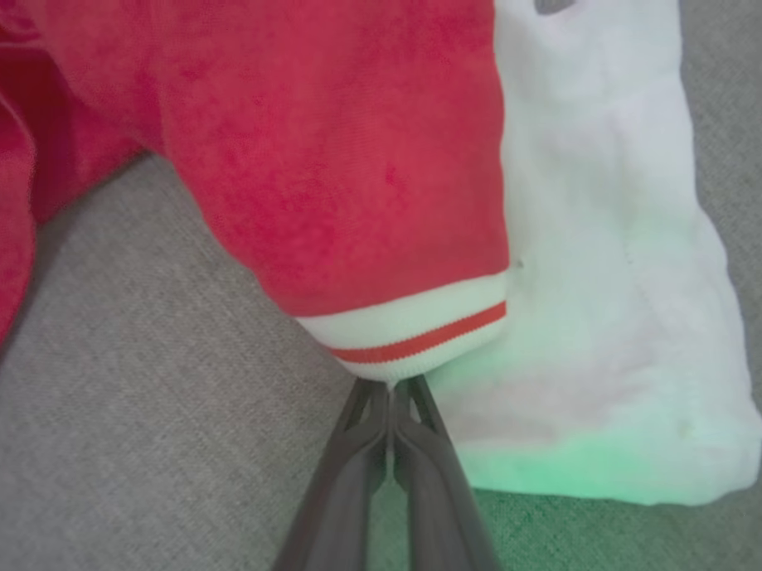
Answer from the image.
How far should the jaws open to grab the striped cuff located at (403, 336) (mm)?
Close to 17 mm.
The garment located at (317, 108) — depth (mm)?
Roughly 76 mm.
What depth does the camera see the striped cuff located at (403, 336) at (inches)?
The depth is 3.3 in.
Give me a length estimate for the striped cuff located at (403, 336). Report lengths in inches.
Somewhere around 1.6 in.
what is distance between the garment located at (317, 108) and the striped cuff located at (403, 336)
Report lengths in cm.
Somewhere around 4.6 cm.
